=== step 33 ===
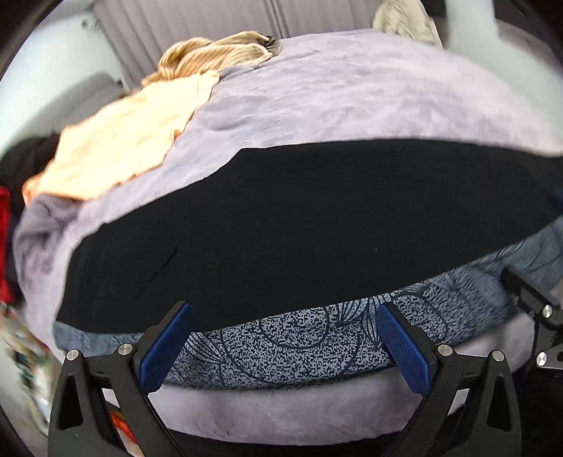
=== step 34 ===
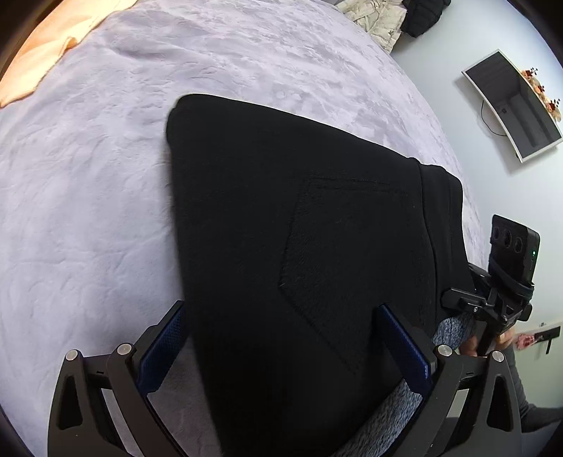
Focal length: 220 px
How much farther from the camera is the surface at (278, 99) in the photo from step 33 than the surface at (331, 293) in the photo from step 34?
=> 23.1 cm
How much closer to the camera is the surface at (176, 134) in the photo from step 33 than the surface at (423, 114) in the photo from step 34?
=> 7.1 cm
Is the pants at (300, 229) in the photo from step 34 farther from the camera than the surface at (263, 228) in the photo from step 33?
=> no
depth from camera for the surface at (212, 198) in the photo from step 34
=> ~10.1 cm
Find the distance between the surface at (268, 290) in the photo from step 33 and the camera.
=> ~13.1 cm
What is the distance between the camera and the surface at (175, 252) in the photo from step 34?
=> ~10.5 cm
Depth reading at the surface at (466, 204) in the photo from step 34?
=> ~40.4 cm
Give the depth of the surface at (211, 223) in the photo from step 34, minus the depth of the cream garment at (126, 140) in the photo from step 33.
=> -32.6 cm
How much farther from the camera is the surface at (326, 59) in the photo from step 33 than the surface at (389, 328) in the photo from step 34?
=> 35.2 cm
